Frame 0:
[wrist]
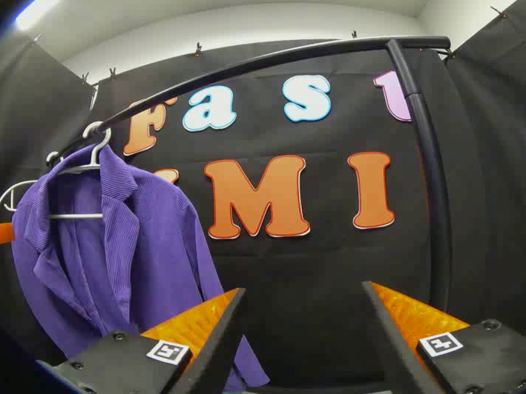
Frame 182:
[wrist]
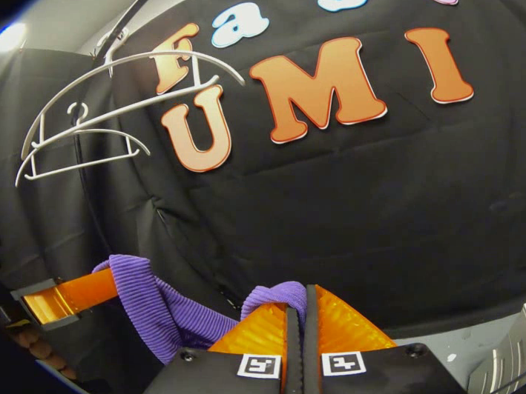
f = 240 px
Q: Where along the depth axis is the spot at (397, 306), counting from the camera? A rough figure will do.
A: about 81 centimetres
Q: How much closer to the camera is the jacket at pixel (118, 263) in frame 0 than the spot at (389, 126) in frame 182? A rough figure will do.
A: 28 centimetres
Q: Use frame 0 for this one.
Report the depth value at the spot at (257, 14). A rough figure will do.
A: about 143 centimetres
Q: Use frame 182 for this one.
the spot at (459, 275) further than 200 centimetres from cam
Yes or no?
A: no
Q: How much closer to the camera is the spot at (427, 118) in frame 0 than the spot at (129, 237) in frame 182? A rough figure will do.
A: 75 centimetres
